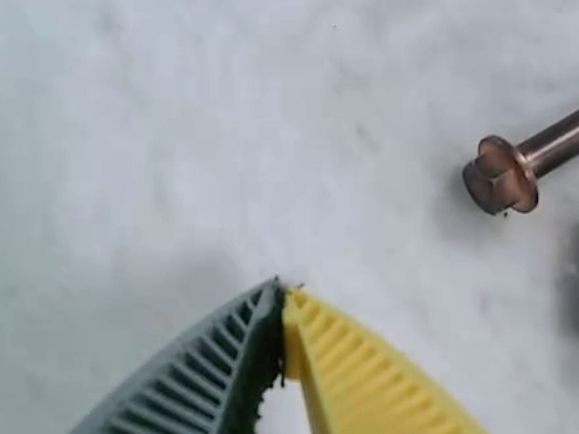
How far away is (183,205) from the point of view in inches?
5.84

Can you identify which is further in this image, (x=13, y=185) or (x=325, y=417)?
(x=13, y=185)

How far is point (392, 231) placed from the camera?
14.4 cm

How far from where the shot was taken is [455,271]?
0.464 feet

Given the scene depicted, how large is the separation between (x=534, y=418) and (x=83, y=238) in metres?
0.115

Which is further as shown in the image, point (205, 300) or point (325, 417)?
point (205, 300)

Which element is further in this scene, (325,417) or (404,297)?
(404,297)

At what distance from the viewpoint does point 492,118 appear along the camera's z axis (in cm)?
14.6

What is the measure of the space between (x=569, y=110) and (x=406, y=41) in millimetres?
44

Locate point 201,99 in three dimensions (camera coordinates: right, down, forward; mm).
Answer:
(-22, -30, 152)

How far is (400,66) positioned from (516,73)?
0.029 meters

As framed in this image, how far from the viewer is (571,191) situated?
0.142 m

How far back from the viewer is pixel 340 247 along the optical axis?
14.4 cm

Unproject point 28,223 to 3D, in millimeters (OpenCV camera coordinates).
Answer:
(-64, 2, 151)

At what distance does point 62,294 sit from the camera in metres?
0.147

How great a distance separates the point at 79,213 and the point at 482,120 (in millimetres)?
102

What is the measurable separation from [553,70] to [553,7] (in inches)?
0.66

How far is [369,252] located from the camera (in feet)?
0.471

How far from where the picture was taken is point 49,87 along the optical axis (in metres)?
0.155

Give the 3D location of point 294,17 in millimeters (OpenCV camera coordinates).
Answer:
(1, -52, 153)

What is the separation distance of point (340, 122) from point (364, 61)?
17 millimetres
